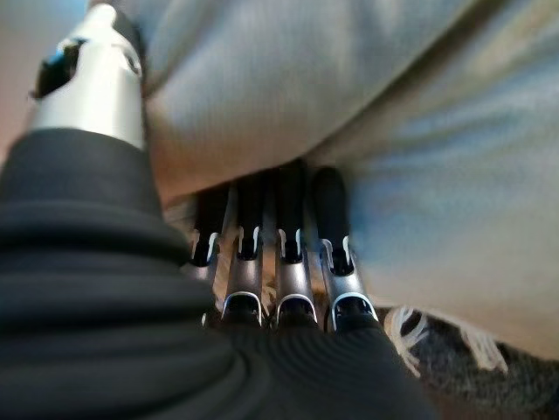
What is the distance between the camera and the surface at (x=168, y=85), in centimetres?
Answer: 9.0 centimetres.
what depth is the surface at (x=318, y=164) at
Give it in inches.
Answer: The depth is 4.6 inches.
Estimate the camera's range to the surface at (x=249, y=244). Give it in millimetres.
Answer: Approximately 110 millimetres.
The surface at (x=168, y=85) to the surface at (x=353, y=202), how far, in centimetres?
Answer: Approximately 8.2 centimetres.
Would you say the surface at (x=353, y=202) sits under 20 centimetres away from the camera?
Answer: yes
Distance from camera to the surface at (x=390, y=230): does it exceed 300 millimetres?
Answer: no
